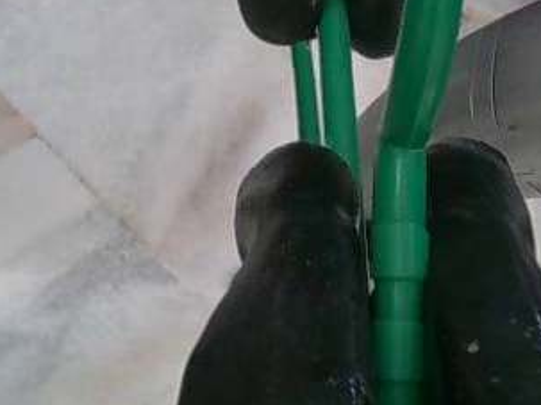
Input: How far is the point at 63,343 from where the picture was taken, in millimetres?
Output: about 759mm
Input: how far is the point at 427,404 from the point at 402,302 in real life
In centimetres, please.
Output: about 1.0cm
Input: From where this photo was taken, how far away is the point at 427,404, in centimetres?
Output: about 6.6cm
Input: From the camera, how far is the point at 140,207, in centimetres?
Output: about 82.8cm
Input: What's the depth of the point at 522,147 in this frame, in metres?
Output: about 0.309m
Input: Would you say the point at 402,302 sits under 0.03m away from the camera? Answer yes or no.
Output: no
